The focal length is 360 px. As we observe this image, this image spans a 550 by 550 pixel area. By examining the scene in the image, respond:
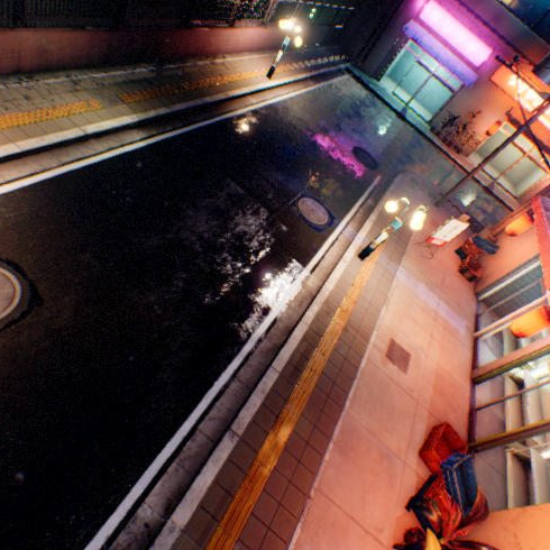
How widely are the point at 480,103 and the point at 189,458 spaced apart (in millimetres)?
23732

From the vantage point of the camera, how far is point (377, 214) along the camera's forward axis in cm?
1223

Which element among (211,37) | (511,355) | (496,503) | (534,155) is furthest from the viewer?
(534,155)

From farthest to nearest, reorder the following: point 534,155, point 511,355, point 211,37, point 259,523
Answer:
point 534,155
point 211,37
point 511,355
point 259,523

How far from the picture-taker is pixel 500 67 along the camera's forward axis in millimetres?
18637

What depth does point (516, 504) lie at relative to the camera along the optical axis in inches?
305

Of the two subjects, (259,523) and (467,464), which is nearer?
(259,523)

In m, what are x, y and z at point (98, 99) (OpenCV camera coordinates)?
(-4.28, -4.32, 8.79)

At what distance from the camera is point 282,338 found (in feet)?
25.1

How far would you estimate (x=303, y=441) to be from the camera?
6.42 metres

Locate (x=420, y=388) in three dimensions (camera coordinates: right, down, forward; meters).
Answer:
(3.46, 2.66, 8.47)

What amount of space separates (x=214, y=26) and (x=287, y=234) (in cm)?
794

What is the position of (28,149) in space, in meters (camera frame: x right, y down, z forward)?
(-4.71, -2.44, 7.08)

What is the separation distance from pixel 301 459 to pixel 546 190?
41.7 feet

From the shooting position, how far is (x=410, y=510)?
664cm

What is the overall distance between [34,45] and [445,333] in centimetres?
1228

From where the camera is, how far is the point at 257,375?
6.93m

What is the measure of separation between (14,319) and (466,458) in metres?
7.86

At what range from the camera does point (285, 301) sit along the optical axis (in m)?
8.30

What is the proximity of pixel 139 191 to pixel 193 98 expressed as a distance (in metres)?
4.52

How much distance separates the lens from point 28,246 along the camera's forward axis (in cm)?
629

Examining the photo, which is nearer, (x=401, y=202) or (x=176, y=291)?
(x=176, y=291)
